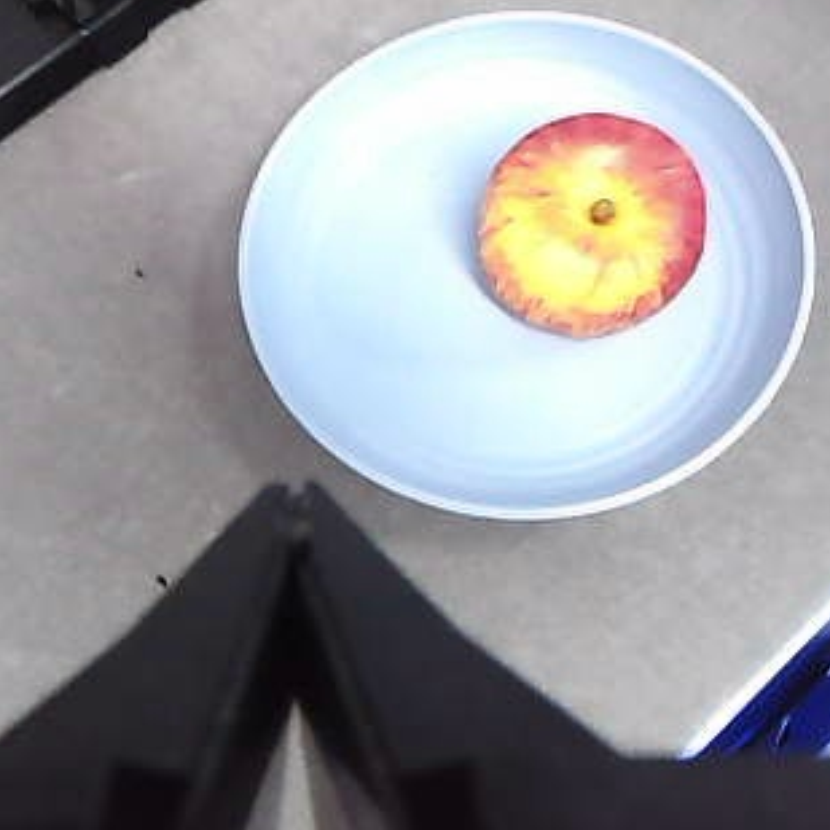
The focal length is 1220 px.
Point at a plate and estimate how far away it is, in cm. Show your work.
Position in the image: (380, 299)
Edge pixels: (237, 265), (815, 265)
Size in the image = 815 − 237 = 578 px
Physical size ≈ 19.9 cm
Distance = focal length × physical size ÷ size in the image = 1220 × 19.9 ÷ 578 = 42.0 cm
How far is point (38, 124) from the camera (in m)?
0.518
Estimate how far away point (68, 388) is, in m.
0.464
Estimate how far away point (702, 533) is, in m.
0.402
